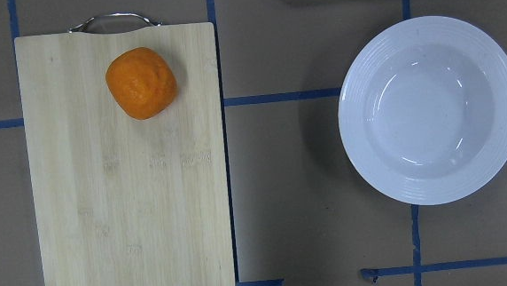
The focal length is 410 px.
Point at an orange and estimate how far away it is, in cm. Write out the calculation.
Location: (140, 83)
Endpoints: (115, 100), (168, 64)
Size in pixels = √((168 - 115)² + (100 - 64)²) = 64 px
Real size ≈ 7.0 cm
Depth = focal length × real size / size in pixels = 410 × 7.0 / 64 = 44.8 cm
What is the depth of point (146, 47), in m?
0.49
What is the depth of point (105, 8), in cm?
50.0
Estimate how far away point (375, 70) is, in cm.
49.0
